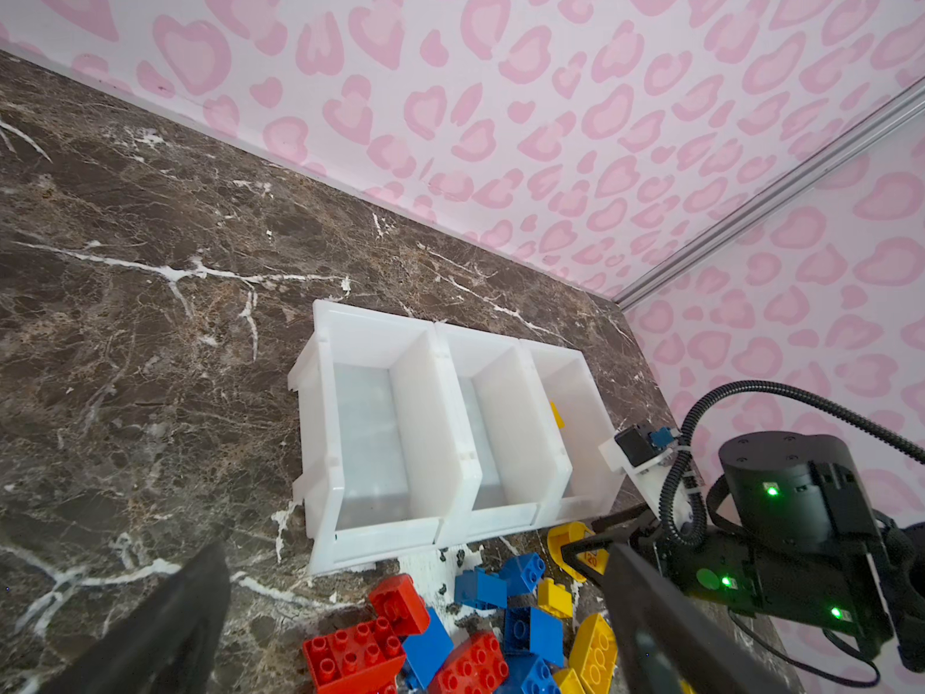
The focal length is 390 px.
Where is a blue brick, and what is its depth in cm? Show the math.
Position in the image: (522, 573)
Opposite edges: (506, 583), (544, 564)
Span in the image = √((544 − 506)² + (583 − 564)²) = 42 px
Physical span ≈ 3.8 cm
Depth = focal length × physical span ÷ span in the image = 390 × 3.8 ÷ 42 = 35.3 cm
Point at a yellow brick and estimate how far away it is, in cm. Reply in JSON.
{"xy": [592, 658], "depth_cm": 36.2}
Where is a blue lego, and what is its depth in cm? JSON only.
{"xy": [534, 629], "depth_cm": 33.1}
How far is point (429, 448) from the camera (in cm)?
35.1
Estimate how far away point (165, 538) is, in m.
0.26
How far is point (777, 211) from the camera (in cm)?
72.3
